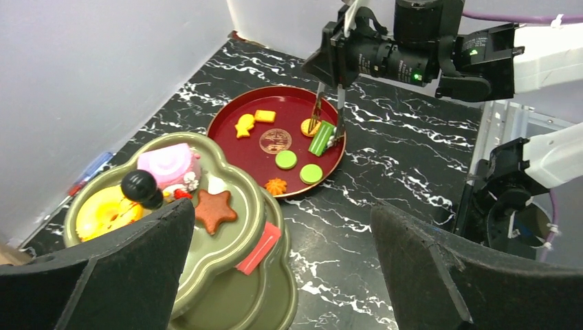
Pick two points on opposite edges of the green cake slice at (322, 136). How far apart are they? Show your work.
True span: about 7.5 cm
Edges: (314, 154), (329, 123)
Apparent span = sqrt((329 - 314)^2 + (154 - 123)^2) = 34 px
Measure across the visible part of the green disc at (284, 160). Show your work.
True span: about 4.6 cm
Edges: (276, 163), (296, 156)
Apparent span = sqrt((296 - 276)^2 + (163 - 156)^2) = 21 px
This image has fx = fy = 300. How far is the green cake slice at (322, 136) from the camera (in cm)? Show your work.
Distance = focal length * true span / apparent span = 300 * 7.5 / 34 = 66.2 cm
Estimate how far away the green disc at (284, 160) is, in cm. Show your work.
Distance = focal length * true span / apparent span = 300 * 4.6 / 21 = 65.7 cm
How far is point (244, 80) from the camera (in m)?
0.783
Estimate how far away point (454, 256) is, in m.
0.078
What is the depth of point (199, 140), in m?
0.348
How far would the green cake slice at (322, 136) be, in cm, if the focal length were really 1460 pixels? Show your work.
Distance = focal length * true span / apparent span = 1460 * 7.5 / 34 = 322.1 cm
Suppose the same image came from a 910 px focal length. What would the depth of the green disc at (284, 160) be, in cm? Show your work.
Distance = focal length * true span / apparent span = 910 * 4.6 / 21 = 199.3 cm
